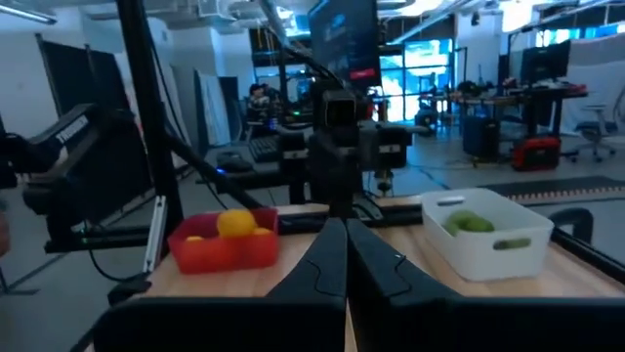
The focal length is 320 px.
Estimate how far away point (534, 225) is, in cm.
48.1
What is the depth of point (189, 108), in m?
4.65
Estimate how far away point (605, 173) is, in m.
3.39
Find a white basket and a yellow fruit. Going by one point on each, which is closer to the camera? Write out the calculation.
White basket: at (482, 263), depth: about 45.8 cm
Yellow fruit: at (235, 220), depth: about 54.1 cm
Depths: 45.8 < 54.1
Closer to the camera: white basket
